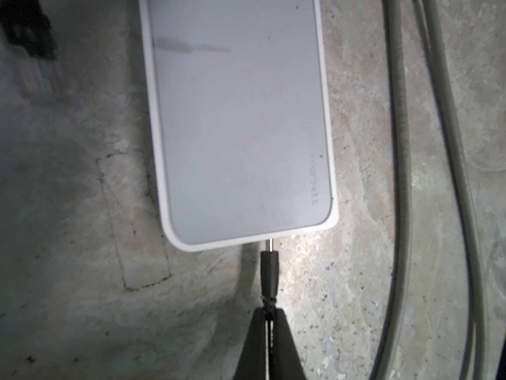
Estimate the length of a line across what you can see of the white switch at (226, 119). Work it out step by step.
Actual span ~ 7.5 cm
Opposite edges: (151, 127), (329, 110)
Span in the image = sqrt((329 - 151)**2 + (127 - 110)**2) = 179 px
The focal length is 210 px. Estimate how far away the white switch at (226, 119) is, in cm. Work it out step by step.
Depth = focal length * actual span / span in the image = 210 * 7.5 / 179 = 8.8 cm
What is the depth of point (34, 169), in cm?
8.3
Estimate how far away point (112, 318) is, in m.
0.089
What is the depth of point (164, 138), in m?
0.079
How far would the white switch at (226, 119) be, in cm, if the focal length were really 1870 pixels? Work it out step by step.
Depth = focal length * actual span / span in the image = 1870 * 7.5 / 179 = 78.4 cm
